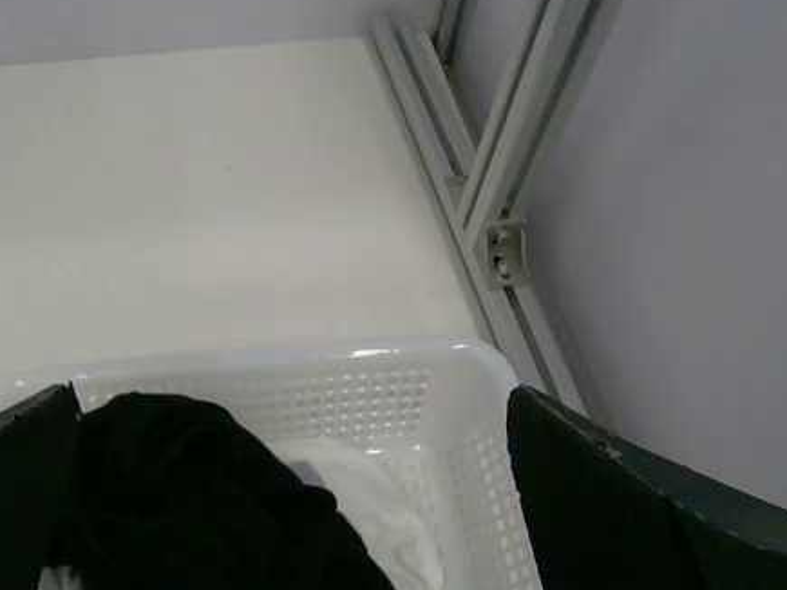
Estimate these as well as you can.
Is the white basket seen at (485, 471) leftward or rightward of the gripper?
Right

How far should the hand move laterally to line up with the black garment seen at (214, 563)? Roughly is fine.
Left: 0.04 metres

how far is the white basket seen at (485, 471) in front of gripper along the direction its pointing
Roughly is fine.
0.13 metres

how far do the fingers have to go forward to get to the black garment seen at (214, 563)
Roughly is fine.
0.04 metres

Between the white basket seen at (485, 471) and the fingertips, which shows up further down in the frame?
The white basket seen at (485, 471)

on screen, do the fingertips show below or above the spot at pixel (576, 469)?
Above

